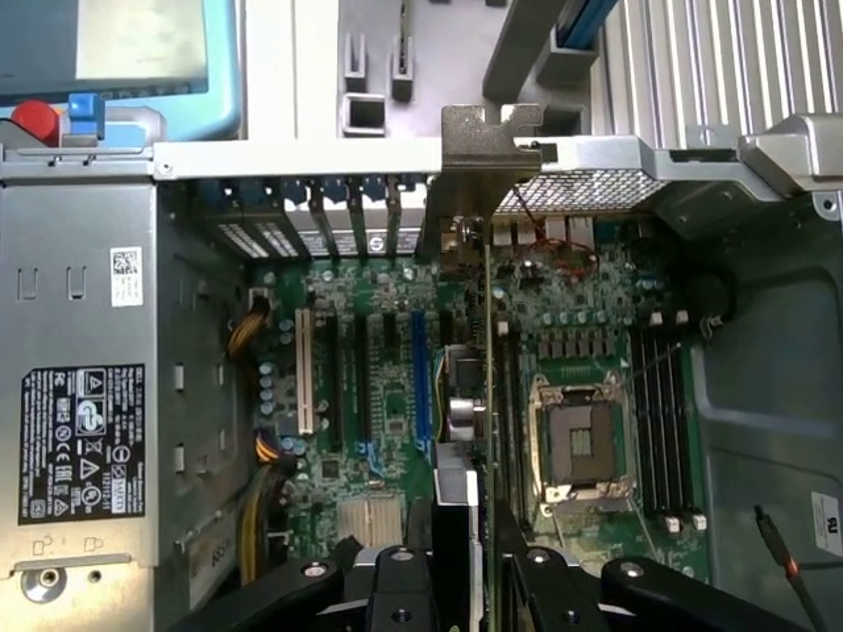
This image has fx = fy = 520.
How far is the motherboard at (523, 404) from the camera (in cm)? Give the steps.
Actual span ≈ 32.1 cm
Edge pixels: (254, 417), (691, 397)
Span in the image = √((691 - 254)² + (417 - 397)²) = 437 px
Depth = focal length × actual span / span in the image = 520 × 32.1 / 437 = 38.2 cm
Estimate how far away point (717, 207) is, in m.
0.298
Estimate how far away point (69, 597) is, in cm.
21.0
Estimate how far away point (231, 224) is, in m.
0.279
